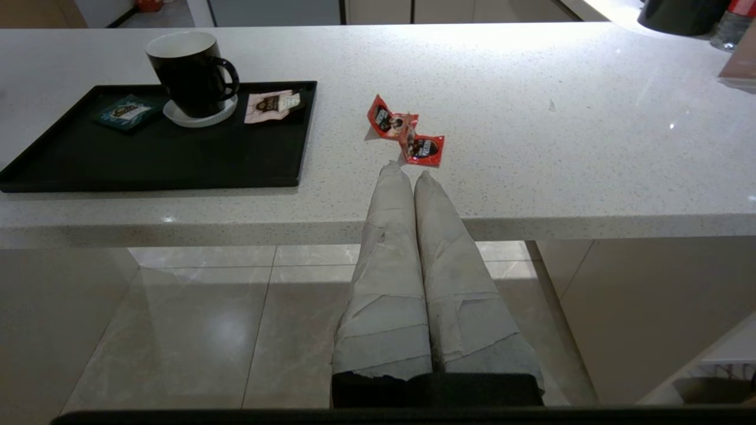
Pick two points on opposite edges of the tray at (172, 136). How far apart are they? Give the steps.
Actual span ~ 35.0 cm
Opposite edges: (35, 140), (307, 134)
Apparent span = sqrt((307 - 35)**2 + (140 - 134)**2) = 272 px
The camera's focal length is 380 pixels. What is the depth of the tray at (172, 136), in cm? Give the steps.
Distance from the camera = focal length * actual span / apparent span = 380 * 35.0 / 272 = 48.9 cm
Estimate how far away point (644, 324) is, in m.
0.881
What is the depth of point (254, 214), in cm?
41.5
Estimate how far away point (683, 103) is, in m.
0.560
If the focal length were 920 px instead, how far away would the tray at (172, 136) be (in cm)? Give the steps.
Distance from the camera = focal length * actual span / apparent span = 920 * 35.0 / 272 = 118.4 cm
